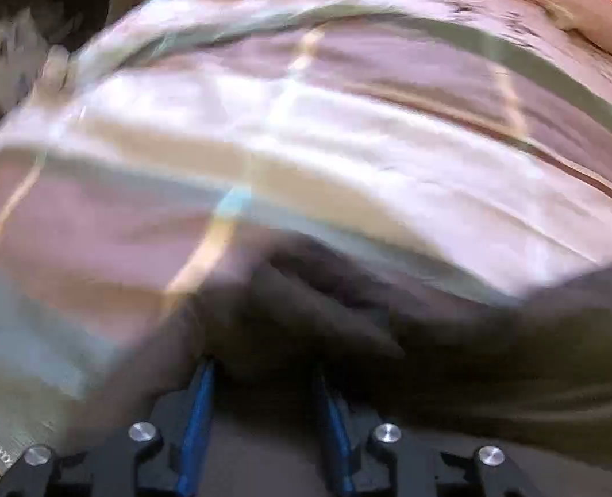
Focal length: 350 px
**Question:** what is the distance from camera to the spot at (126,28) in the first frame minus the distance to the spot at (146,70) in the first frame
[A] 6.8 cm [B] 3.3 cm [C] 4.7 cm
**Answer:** A

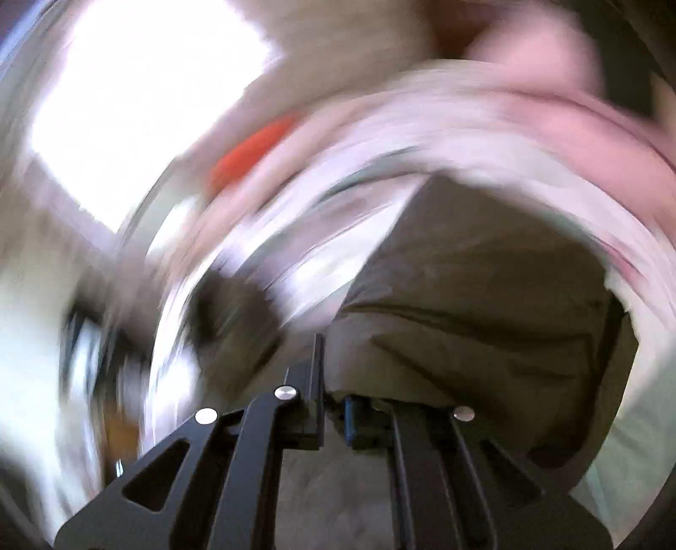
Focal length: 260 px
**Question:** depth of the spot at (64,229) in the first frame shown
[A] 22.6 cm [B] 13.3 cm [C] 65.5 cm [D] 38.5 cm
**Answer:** A

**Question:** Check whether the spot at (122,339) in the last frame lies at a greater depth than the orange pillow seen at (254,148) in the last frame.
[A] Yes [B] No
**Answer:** A

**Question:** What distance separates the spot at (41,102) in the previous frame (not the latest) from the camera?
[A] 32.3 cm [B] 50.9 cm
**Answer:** A

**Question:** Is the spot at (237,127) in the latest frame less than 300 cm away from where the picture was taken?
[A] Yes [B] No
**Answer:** A

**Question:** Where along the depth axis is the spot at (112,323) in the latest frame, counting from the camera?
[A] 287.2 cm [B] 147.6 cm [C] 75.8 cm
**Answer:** B

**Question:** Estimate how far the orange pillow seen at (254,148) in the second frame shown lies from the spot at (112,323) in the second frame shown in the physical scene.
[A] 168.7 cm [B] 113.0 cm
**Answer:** A

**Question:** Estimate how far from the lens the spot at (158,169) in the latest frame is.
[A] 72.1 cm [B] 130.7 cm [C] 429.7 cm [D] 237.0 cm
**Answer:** B

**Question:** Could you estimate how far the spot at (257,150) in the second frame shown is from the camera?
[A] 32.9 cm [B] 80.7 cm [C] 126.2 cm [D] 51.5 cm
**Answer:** C

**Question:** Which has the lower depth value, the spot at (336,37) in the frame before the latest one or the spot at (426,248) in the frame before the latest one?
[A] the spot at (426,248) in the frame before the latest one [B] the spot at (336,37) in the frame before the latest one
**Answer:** A

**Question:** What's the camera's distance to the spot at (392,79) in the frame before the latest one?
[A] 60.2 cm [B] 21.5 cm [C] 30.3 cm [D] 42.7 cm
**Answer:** C

